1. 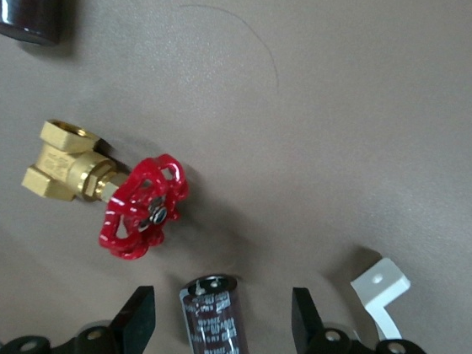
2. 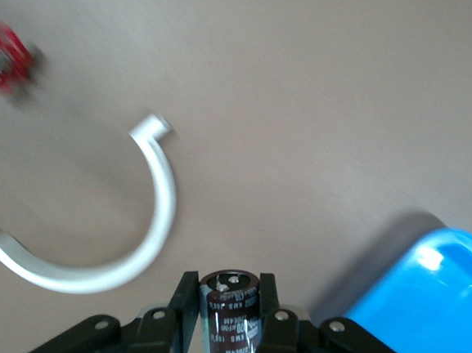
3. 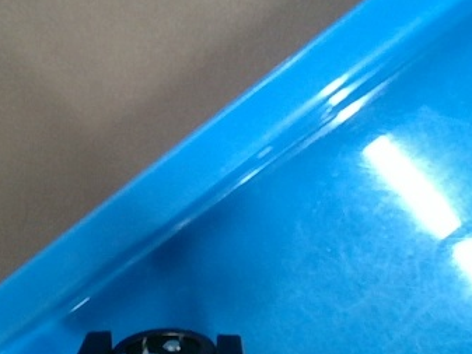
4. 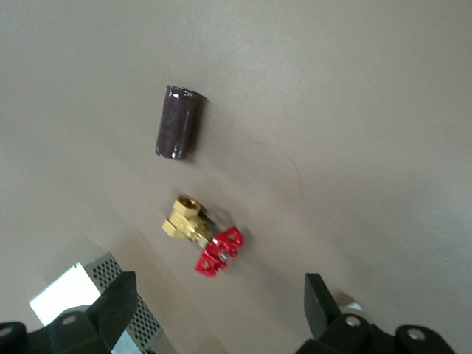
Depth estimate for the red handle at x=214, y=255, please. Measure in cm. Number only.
23.5
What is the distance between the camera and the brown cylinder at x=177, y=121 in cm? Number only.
24.6
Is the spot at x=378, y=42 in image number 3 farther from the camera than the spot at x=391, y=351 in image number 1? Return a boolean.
true
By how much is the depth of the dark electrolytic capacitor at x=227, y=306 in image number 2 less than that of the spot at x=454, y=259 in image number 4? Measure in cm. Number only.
9.4
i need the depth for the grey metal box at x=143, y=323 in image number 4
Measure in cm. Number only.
30.6
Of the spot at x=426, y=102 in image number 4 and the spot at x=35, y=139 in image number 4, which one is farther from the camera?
spot at x=35, y=139 in image number 4
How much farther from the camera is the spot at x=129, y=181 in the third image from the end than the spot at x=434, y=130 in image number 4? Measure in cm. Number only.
6.8
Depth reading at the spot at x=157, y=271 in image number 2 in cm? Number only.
29.8
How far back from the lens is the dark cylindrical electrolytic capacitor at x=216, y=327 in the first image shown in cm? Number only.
15.5
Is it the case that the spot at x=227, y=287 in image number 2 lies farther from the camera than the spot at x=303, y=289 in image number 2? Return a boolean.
false
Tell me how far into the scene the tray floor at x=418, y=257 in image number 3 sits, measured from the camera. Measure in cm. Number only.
16.9
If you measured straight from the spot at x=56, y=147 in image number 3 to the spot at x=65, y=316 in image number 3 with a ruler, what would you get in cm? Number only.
5.3
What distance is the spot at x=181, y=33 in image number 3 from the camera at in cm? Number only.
15.7
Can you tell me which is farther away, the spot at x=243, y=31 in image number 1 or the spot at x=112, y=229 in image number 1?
spot at x=243, y=31 in image number 1
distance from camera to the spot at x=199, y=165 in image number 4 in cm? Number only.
27.4
